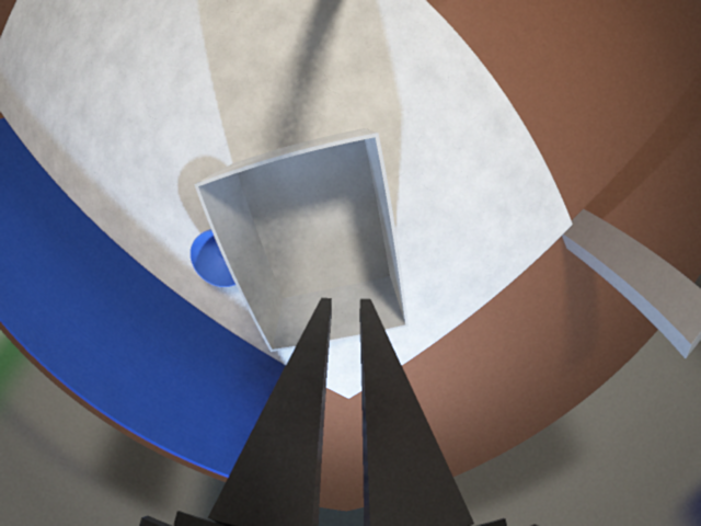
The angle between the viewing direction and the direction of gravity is 29 deg.
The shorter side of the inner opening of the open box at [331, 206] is 0.23 m.
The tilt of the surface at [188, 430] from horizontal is 90 deg.
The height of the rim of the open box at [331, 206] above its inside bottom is 0.15 m.
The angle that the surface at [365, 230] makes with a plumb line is 90 deg.
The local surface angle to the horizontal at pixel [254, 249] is 90 deg.
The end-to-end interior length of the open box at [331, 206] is 0.29 m.
